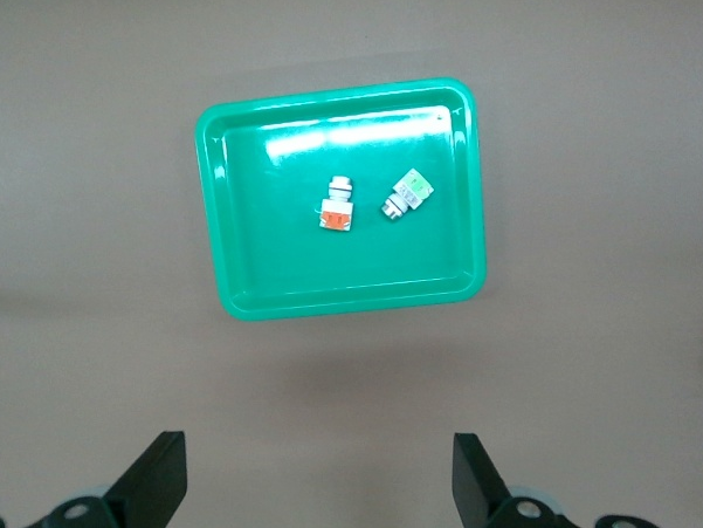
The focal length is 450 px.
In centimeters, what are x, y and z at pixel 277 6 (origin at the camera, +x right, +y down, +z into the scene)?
(-8.8, -30.6, 54.1)

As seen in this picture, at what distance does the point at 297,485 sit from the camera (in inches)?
24.90

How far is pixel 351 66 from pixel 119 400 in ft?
1.778

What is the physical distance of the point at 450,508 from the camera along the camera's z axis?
62.9cm

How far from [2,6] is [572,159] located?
717 millimetres

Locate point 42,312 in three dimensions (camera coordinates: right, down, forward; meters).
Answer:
(-0.420, 0.065, 0.608)

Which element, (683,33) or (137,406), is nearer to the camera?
(683,33)

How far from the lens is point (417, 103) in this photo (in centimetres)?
54.5

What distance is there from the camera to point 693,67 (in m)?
0.534

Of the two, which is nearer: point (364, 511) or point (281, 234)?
point (281, 234)

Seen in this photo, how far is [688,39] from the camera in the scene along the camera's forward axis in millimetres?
529

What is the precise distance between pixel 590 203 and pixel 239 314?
459 mm

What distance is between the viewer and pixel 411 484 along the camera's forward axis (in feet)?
2.052

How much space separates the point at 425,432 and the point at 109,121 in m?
0.578

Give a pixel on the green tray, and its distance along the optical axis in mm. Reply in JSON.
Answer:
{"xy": [277, 245], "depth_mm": 584}

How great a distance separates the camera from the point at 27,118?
0.571 metres

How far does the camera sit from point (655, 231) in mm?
563

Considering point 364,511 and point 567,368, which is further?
point 364,511
